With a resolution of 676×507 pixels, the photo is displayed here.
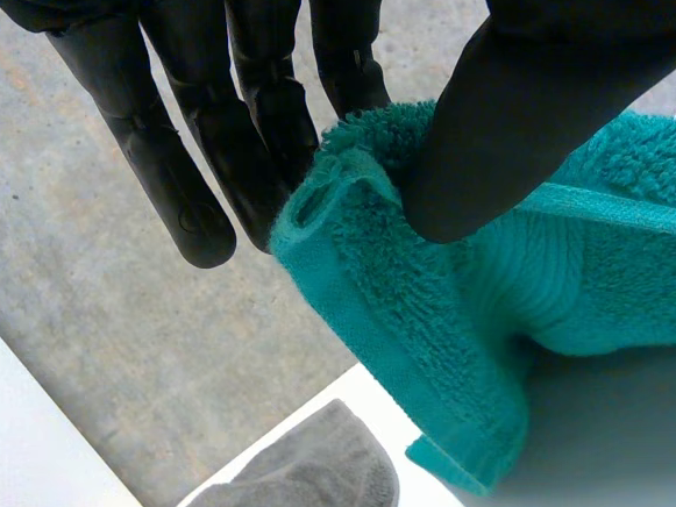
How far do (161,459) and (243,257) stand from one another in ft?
1.015

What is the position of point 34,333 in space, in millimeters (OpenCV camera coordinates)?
(-409, 107, 601)

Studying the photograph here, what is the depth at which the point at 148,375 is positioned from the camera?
0.629 m

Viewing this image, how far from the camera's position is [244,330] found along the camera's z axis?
653mm

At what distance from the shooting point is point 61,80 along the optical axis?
602 millimetres

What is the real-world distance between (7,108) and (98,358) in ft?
1.162

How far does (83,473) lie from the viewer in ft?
1.815

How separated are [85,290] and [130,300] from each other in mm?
61

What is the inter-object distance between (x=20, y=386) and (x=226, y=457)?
11.19 inches

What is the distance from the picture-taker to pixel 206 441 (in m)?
0.645

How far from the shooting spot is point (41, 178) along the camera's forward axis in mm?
599

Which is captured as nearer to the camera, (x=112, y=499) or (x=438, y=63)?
(x=112, y=499)

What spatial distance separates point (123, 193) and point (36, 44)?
224mm

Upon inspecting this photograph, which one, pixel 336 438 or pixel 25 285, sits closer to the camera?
pixel 336 438

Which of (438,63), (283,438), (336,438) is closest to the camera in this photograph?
(336,438)

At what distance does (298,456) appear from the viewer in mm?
506

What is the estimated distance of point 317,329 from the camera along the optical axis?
672mm

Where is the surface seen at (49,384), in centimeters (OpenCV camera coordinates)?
(-39.1, 17.8, 60.4)

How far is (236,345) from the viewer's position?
2.136 ft

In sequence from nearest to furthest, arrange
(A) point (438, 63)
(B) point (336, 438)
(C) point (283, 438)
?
1. (B) point (336, 438)
2. (C) point (283, 438)
3. (A) point (438, 63)

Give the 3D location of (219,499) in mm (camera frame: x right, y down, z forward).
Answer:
(-105, 219, 398)

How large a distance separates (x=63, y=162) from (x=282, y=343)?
15.32 inches
